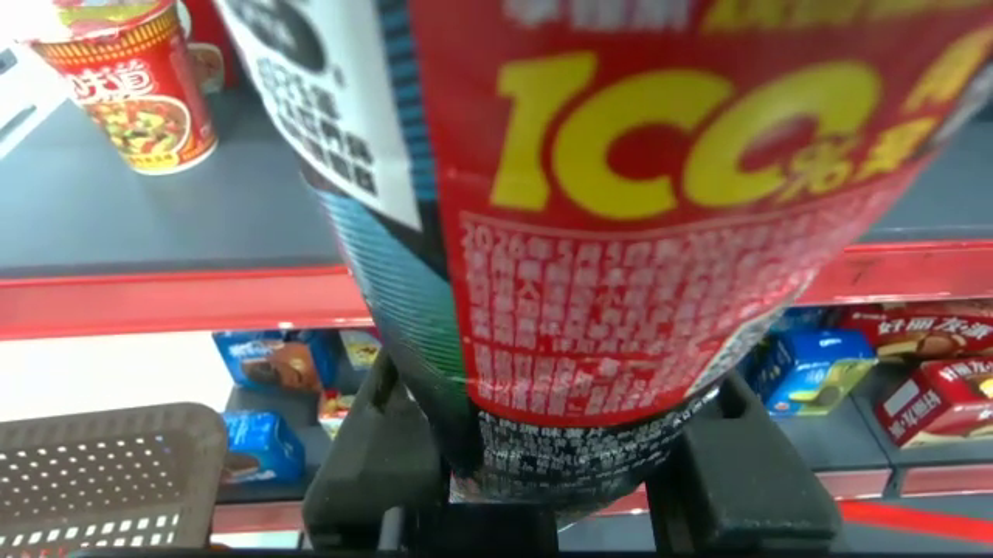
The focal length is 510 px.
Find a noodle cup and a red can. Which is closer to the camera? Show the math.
Noodle cup: pixel (134, 86), depth ≈ 29.3 cm
Red can: pixel (622, 202), depth ≈ 3.5 cm
Comparison: 3.5 < 29.3
Closer: red can
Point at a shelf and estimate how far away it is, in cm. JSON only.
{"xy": [233, 217], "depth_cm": 30.0}
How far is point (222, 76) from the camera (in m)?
0.403
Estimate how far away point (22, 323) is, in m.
0.280
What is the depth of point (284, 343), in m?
0.597
